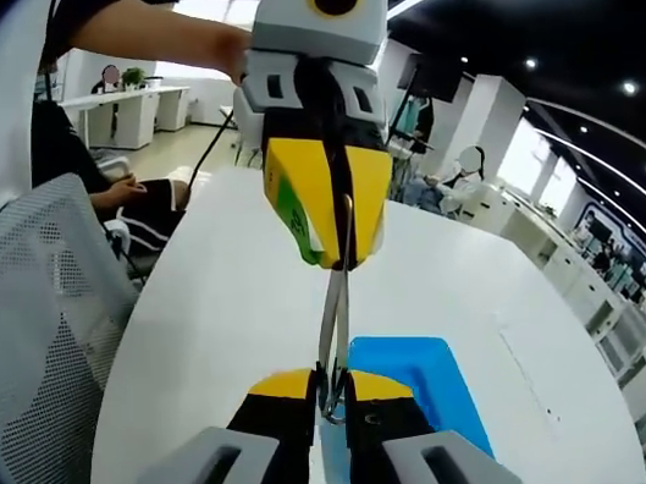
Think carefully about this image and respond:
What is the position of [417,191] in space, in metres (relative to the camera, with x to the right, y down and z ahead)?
(0.800, -0.441, 2.082)

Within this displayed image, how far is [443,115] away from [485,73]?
3.801ft

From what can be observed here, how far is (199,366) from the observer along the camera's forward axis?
0.205m

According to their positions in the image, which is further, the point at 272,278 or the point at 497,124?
the point at 497,124

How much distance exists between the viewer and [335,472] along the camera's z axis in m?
0.154

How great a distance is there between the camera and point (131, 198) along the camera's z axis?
0.644 metres

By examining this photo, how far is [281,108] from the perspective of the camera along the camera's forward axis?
9.9 cm

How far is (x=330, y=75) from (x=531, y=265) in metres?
1.082

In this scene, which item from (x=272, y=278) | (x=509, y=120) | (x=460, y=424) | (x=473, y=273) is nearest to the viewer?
(x=460, y=424)

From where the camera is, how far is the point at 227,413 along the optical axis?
0.177 metres

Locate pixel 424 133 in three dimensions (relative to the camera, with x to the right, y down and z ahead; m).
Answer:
(0.966, -1.059, 2.209)

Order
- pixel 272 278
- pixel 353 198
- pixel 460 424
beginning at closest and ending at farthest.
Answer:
1. pixel 353 198
2. pixel 460 424
3. pixel 272 278

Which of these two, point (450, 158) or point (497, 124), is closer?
point (497, 124)

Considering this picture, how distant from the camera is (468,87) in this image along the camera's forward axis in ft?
11.462

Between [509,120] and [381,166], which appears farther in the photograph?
[509,120]

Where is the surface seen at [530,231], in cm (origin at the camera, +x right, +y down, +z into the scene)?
(248.0, -16.2, 236.3)

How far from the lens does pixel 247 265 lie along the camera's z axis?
1.132 feet

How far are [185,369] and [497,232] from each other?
10.572 feet

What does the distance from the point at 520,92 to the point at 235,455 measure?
4937mm

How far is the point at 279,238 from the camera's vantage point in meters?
0.421

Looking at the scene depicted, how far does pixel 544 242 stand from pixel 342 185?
3.602 metres

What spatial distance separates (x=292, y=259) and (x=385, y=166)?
29.9 centimetres

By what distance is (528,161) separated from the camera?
378.6 cm
